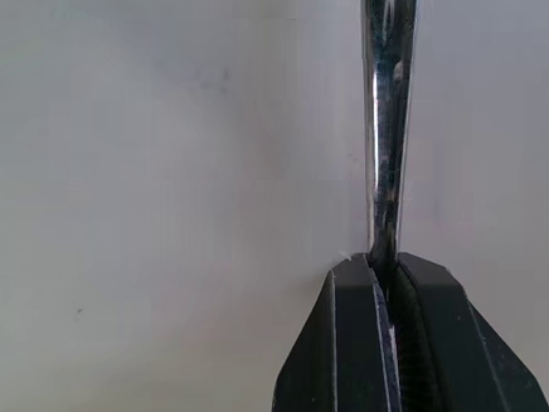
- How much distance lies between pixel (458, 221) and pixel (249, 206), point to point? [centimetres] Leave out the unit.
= 4.4
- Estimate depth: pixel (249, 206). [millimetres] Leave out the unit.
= 98
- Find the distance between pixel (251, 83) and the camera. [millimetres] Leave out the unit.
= 93
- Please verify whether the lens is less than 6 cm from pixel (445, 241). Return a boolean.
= false
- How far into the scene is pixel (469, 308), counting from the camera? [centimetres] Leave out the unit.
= 7.0
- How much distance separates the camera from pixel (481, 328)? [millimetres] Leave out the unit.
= 67
